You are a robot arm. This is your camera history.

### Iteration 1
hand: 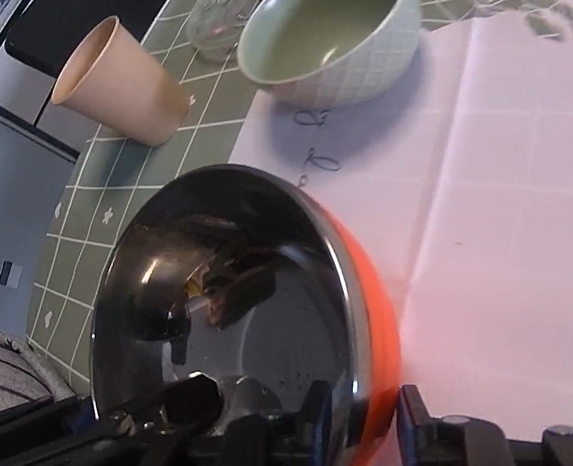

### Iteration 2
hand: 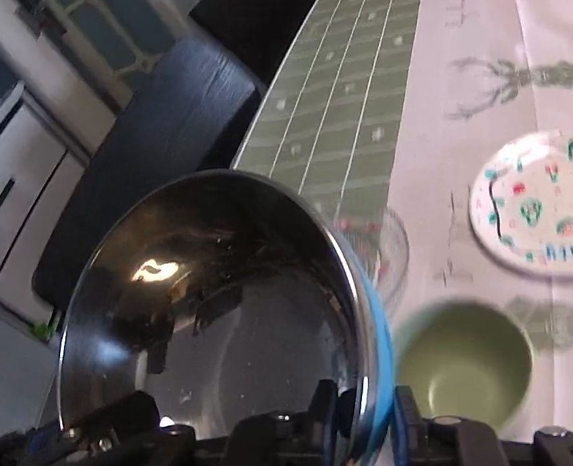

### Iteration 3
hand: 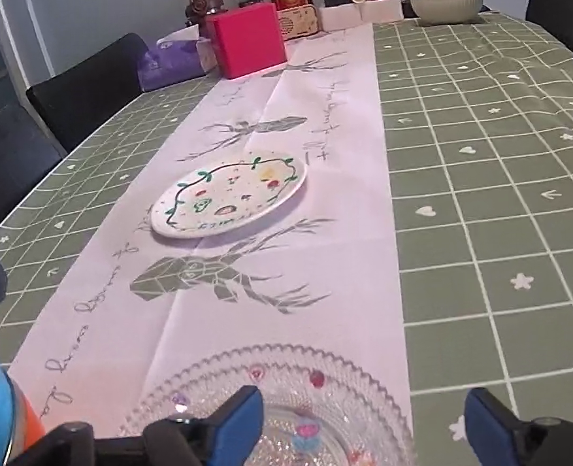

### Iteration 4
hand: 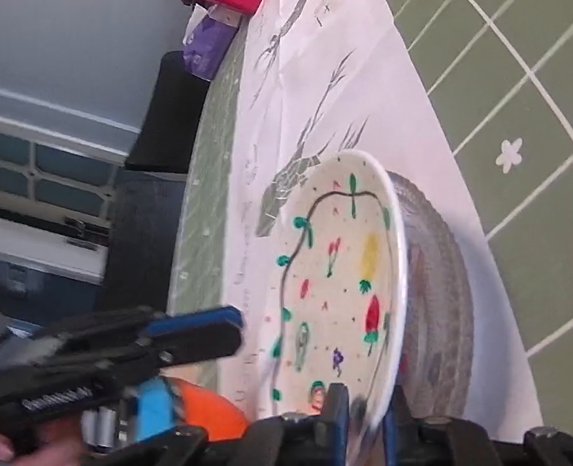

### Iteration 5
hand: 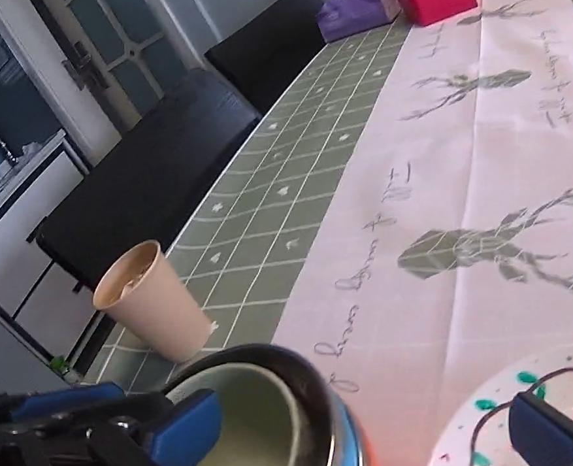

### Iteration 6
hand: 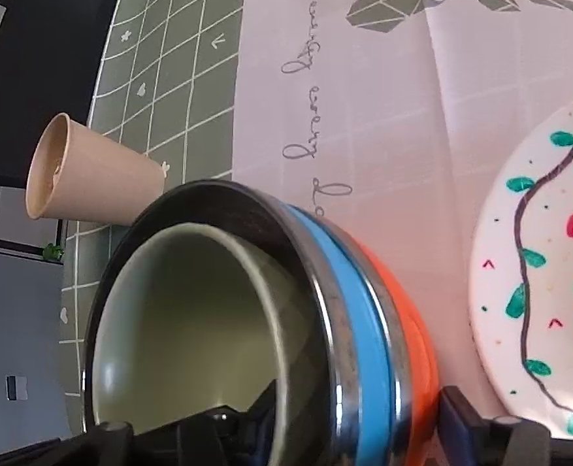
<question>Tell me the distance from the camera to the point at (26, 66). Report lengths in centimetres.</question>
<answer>~48.0 centimetres</answer>
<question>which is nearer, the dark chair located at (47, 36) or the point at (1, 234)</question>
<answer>The dark chair located at (47, 36)</answer>
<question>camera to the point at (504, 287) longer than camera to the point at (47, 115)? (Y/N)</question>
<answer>N</answer>
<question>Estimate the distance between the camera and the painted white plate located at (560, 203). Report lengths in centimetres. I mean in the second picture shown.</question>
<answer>~34.1 centimetres</answer>
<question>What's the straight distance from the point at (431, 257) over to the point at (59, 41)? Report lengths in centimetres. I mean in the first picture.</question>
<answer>~44.7 centimetres</answer>
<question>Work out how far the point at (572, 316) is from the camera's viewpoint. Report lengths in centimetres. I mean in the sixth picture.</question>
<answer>~15.6 centimetres</answer>
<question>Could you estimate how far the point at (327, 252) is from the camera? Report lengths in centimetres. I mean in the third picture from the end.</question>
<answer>~19.8 centimetres</answer>
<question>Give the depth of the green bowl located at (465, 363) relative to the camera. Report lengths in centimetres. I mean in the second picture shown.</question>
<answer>~30.1 centimetres</answer>
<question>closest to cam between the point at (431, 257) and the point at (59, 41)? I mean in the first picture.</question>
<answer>The point at (431, 257)</answer>
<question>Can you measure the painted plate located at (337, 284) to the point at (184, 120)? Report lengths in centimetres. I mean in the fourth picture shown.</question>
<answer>~90.4 centimetres</answer>
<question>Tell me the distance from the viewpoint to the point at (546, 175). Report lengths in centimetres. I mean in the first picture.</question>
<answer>~17.8 centimetres</answer>
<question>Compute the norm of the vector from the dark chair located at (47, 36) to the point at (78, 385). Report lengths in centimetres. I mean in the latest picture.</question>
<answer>~39.4 centimetres</answer>
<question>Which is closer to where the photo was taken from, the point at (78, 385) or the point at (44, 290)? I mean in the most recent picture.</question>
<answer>The point at (78, 385)</answer>
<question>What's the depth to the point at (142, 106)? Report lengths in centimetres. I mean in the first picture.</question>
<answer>~33.1 centimetres</answer>
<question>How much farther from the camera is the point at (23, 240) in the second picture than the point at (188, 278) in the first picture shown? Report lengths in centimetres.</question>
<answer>149.6 centimetres</answer>
